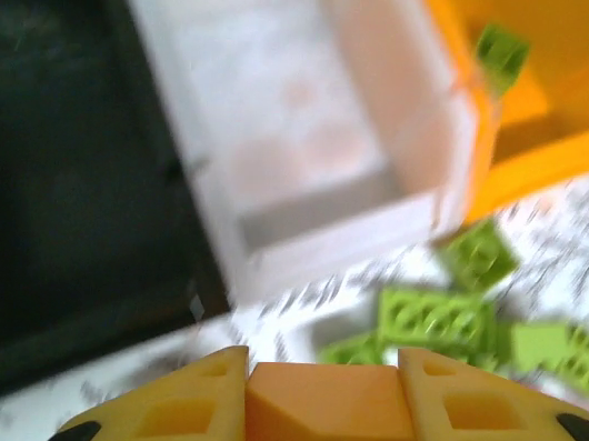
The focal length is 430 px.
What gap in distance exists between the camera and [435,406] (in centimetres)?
6.7

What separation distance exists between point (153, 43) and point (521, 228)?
22.5cm

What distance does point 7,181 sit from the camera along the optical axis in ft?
0.745

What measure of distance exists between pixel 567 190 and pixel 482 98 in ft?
0.430

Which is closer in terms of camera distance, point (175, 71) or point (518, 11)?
point (175, 71)

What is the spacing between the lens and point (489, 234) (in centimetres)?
23.2

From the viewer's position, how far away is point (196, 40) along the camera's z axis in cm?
25.5

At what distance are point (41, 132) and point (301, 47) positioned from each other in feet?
0.502

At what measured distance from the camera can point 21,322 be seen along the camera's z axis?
0.215 m

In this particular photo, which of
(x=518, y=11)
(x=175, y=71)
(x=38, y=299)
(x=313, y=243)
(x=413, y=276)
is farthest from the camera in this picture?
(x=518, y=11)

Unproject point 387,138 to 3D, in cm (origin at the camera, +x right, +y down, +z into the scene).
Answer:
(5.3, -4.7, 24.6)

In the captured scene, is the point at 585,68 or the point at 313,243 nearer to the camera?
the point at 313,243

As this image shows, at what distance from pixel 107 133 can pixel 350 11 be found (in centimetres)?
15.6

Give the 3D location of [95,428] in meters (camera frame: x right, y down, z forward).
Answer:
(-0.029, 0.030, 0.065)

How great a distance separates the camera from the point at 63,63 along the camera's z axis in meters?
0.242

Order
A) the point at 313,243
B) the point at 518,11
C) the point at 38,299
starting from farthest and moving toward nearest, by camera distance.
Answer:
the point at 518,11 > the point at 38,299 > the point at 313,243

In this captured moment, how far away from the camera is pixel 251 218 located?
9.36 inches

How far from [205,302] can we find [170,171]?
0.062 meters

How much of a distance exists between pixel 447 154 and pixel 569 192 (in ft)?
0.411

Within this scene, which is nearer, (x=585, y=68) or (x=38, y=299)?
(x=38, y=299)

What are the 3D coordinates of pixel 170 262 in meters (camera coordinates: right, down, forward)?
(-0.064, 0.022, 0.229)

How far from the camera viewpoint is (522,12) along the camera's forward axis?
0.912 feet

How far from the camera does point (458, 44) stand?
0.184 m
